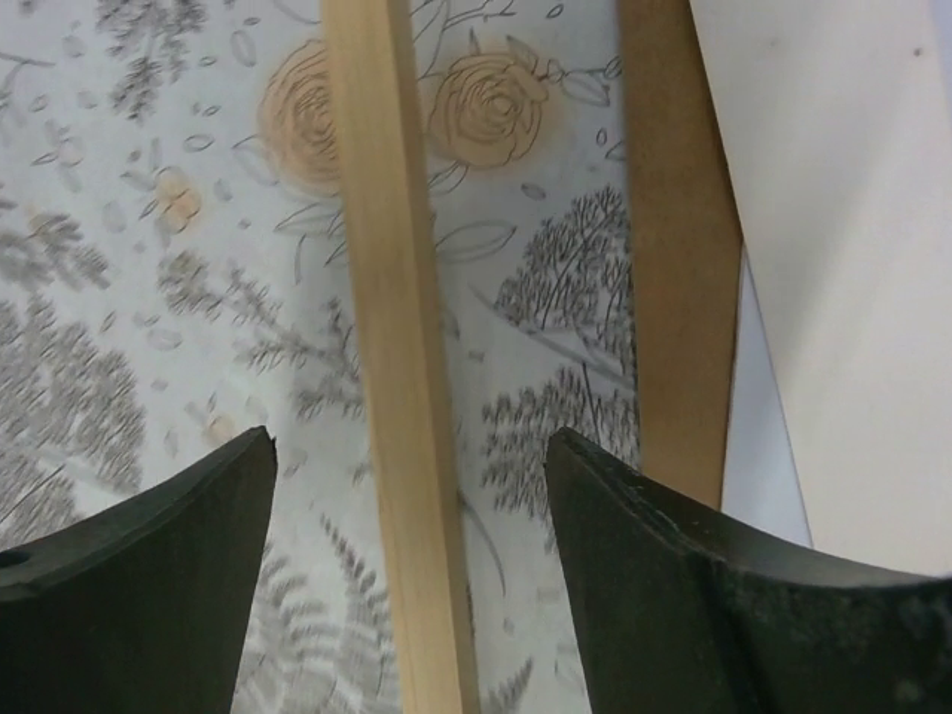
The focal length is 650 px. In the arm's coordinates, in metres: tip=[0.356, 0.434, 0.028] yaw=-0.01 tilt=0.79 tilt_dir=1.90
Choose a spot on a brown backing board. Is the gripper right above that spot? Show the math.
Brown backing board: pixel (687, 237)
Where the gripper would land: (423, 432)
Error right in the picture: about 0.060 m
Error up in the picture: about 0.047 m
Picture right, in the arm's axes = (cos(yaw), sin(yaw)) = (cos(-0.01), sin(-0.01)) = (1.000, -0.010)
Picture up, in the arm's axes = (-sin(yaw), cos(yaw)) = (0.010, 1.000)
Move = error right * picture right + error up * picture up = 0.060 * (1.000, -0.010) + 0.047 * (0.010, 1.000) = (0.060, 0.046) m
Goal = tip + move = (0.356, 0.434) + (0.060, 0.046) = (0.416, 0.480) m
Length of the move = sqrt(0.060^2 + 0.046^2) = 0.076 m
Lined up (within 0.02 m)? 0.076 >= 0.02, so no
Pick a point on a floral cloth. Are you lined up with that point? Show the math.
Floral cloth: pixel (61, 286)
Where the gripper would land: (423, 432)
Error right in the picture: about -0.119 m
Error up in the picture: about 0.036 m
Picture right, in the arm's axes = (cos(yaw), sin(yaw)) = (cos(-0.01), sin(-0.01)) = (1.000, -0.010)
Picture up, in the arm's axes = (-sin(yaw), cos(yaw)) = (0.010, 1.000)
Move = error right * picture right + error up * picture up = -0.119 * (1.000, -0.010) + 0.036 * (0.010, 1.000) = (-0.119, 0.037) m
Goal = tip + move = (0.356, 0.434) + (-0.119, 0.037) = (0.237, 0.471) m
Length of the move = sqrt((-0.119)^2 + 0.037^2) = 0.125 m
Lined up (within 0.02 m)? 0.125 >= 0.02, so no
